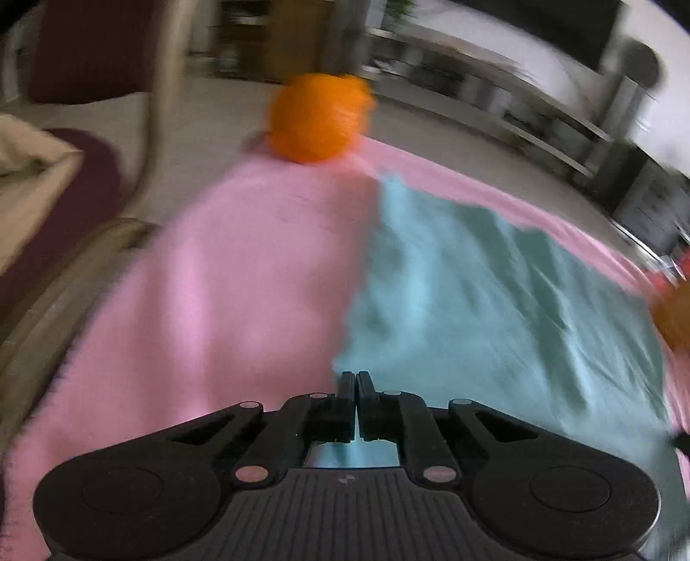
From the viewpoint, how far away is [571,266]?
0.919ft

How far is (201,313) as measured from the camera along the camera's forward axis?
165 mm

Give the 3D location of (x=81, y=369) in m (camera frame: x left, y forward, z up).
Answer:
(0.144, 0.125, -0.035)

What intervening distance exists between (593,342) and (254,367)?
10.48 inches

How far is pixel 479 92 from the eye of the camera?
1.494 m

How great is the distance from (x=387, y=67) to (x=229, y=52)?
1.056 m

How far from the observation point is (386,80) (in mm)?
1635

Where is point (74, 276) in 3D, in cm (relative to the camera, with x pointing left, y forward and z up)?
(18.4, 15.7, 1.9)

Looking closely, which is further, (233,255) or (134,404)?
(233,255)

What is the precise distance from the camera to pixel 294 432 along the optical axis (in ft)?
0.256

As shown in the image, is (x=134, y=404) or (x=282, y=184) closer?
(x=134, y=404)

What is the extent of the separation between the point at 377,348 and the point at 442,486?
0.365 feet

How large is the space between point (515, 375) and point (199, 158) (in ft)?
3.937

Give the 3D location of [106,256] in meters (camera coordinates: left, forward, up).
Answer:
(0.178, 0.185, 0.035)

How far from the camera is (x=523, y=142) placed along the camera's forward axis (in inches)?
68.19

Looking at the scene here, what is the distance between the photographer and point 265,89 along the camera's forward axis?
1.600 meters

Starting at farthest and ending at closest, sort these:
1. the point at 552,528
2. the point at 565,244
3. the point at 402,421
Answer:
the point at 565,244 → the point at 402,421 → the point at 552,528

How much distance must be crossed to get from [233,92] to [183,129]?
2.022 feet

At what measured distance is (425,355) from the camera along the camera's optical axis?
175 mm

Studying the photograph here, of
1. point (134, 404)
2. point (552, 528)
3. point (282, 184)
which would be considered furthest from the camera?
point (282, 184)

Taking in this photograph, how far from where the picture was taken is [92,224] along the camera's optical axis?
0.176 metres

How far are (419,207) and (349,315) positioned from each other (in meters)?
0.141

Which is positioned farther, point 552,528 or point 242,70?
point 242,70
